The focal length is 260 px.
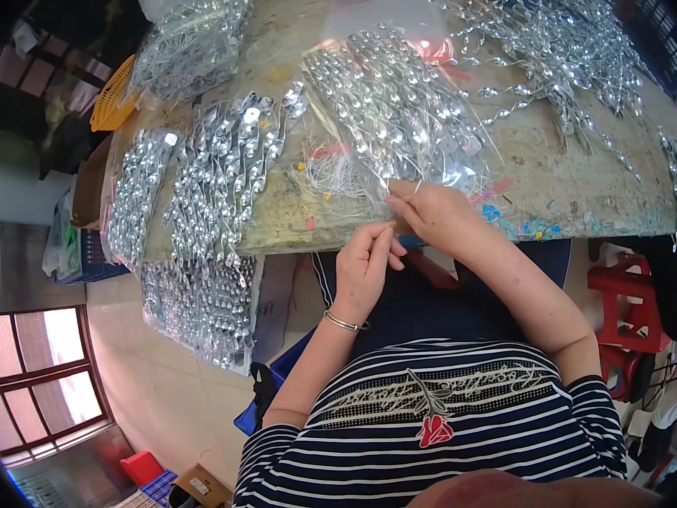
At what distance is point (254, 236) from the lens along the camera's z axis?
0.39 meters

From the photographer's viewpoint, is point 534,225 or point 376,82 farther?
point 376,82

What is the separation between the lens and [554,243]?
33.9 centimetres

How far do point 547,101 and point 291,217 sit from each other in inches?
19.20

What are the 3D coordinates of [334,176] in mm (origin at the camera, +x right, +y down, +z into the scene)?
(-6, -109, 360)

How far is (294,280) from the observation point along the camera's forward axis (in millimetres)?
1045

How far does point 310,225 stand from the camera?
14.65 inches

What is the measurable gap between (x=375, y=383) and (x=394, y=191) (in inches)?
8.14

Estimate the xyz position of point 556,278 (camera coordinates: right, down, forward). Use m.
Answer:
(0.377, 0.044, 0.335)

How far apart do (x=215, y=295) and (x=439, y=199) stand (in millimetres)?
707

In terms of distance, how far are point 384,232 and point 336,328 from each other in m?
0.13

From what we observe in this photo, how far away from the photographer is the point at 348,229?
0.35 m

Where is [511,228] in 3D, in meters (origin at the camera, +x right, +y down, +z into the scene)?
(0.242, -0.035, 0.310)

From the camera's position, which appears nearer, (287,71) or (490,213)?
(490,213)

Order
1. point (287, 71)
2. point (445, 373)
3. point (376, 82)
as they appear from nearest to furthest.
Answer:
point (445, 373) < point (376, 82) < point (287, 71)

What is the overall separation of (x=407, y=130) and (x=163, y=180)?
0.47m

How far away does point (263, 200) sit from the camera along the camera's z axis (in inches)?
15.19

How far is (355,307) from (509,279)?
0.18m

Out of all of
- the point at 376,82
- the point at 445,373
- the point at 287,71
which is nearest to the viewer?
the point at 445,373

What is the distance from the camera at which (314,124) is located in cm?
37.0

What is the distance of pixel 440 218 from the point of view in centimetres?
25.0

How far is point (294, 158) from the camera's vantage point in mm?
375
